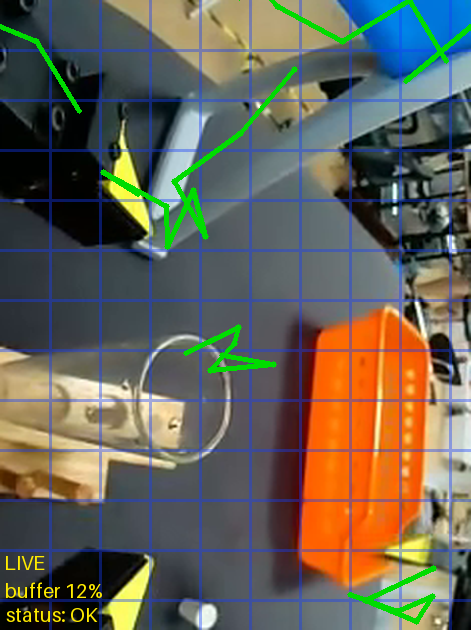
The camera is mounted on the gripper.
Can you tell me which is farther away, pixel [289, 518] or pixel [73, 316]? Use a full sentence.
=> Between pixel [289, 518] and pixel [73, 316], the one lying at greater depth is pixel [289, 518].
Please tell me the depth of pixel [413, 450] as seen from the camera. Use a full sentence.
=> The scene depth at pixel [413, 450] is 18.6 in.
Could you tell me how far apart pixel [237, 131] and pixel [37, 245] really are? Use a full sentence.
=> Between pixel [237, 131] and pixel [37, 245], the distance is 9.9 in.
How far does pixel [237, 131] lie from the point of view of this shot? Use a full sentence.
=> The scene depth at pixel [237, 131] is 16.5 in.
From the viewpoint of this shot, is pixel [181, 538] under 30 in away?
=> Yep.
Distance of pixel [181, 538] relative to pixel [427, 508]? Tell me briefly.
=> Straight-line distance, pixel [427, 508] to pixel [181, 538]: 85.0 in.
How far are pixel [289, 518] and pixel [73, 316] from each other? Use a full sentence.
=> The distance from pixel [289, 518] to pixel [73, 316] is 11.6 in.
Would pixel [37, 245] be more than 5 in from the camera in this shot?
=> Yep.
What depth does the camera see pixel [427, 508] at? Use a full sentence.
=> From the viewpoint of this photo, pixel [427, 508] is 77.2 in away.
